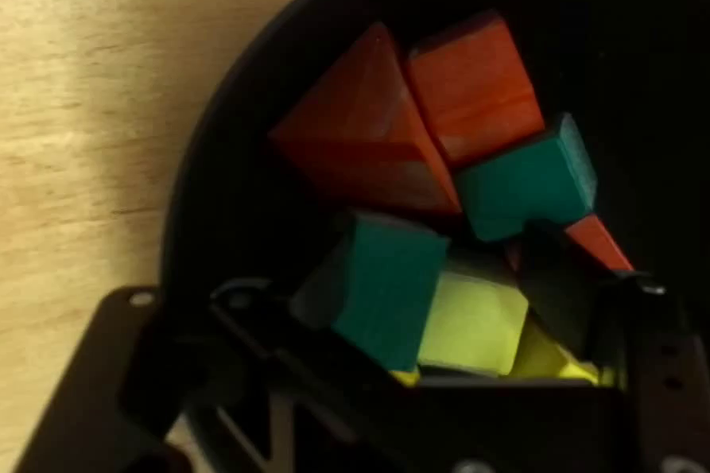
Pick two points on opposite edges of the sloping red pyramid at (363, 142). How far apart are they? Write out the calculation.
True span ≈ 3.6 cm
Edge pixels: (300, 170), (421, 117)
Span in the image = √((421 − 300)² + (170 − 117)²) = 132 px
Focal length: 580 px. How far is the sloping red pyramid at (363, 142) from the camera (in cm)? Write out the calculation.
Depth = focal length × true span / span in the image = 580 × 3.6 / 132 = 15.8 cm
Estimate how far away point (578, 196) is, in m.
0.157
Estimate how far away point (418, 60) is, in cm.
15.0
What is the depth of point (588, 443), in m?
0.084
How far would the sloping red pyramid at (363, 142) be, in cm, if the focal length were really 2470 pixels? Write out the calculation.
Depth = focal length × true span / span in the image = 2470 × 3.6 / 132 = 67.4 cm
